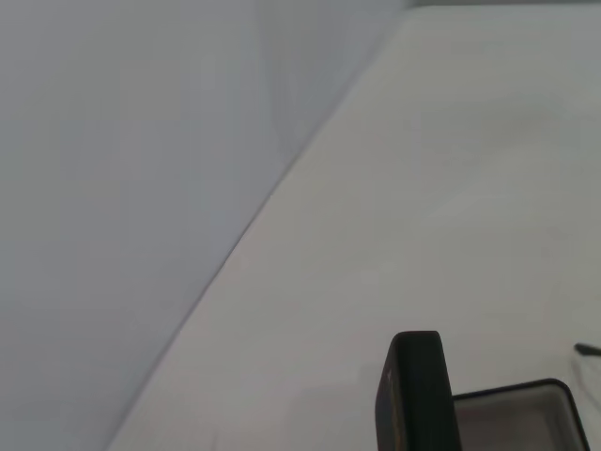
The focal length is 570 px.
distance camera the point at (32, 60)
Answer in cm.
about 26.5 centimetres
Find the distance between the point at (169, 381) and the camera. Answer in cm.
about 40.0 centimetres
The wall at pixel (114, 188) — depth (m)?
about 0.328 metres
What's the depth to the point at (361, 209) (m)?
about 0.493 metres
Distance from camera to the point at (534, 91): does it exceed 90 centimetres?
no
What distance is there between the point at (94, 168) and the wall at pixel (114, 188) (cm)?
about 2.0 centimetres
